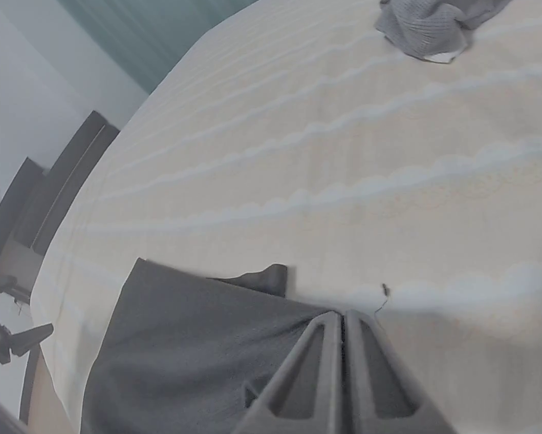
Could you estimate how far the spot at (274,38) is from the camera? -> 0.469 m from the camera.
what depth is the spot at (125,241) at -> About 0.385 m from the camera.
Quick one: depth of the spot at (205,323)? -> Roughly 0.184 m.
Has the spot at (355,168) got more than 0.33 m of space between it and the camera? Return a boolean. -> False
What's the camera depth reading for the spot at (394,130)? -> Its depth is about 0.176 m.
